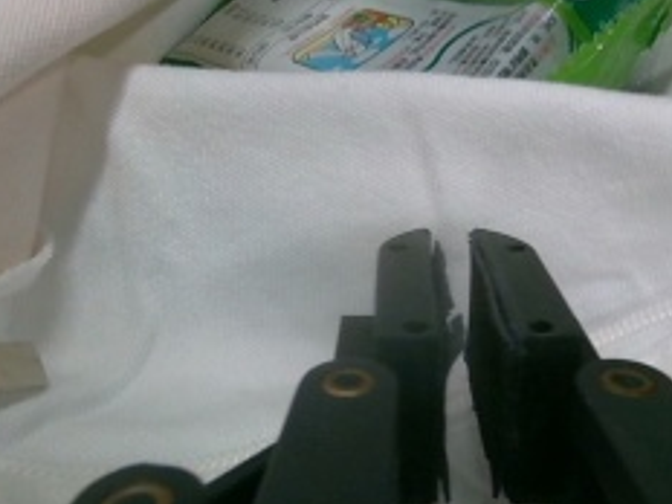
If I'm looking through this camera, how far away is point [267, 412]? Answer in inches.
4.2
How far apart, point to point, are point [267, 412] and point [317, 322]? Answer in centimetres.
1.7
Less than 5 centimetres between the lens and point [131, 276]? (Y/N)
N
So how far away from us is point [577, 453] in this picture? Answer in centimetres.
6.9
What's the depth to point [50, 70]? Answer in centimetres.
10.5
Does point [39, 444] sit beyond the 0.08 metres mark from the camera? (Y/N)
Y
